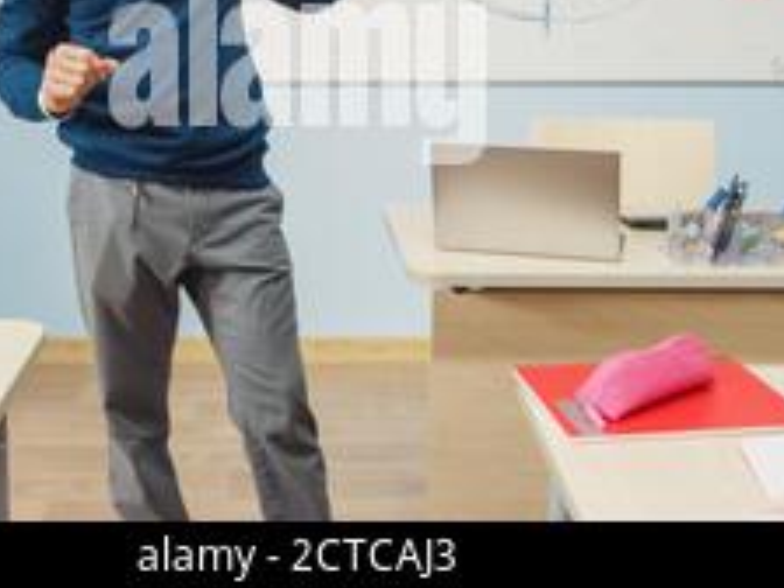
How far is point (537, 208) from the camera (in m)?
2.051
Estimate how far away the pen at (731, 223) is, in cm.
207.4
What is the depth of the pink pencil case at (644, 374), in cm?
136.0
